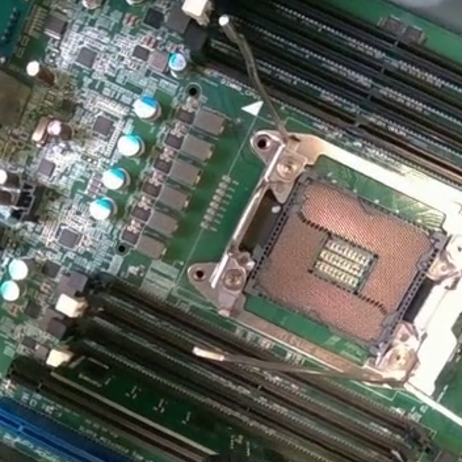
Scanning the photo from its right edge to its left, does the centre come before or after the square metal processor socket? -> After
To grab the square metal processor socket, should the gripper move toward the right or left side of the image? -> Right
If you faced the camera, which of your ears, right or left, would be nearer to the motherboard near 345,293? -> Left
